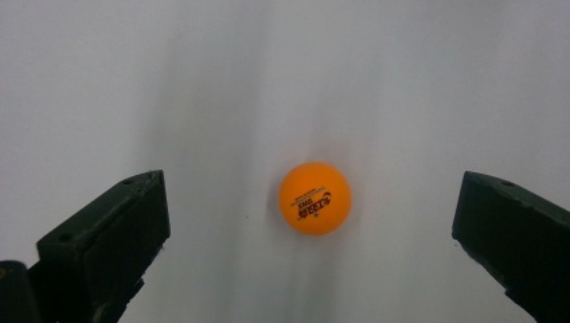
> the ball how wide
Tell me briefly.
Around 38mm across.
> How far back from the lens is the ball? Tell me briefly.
Looks like 144mm.
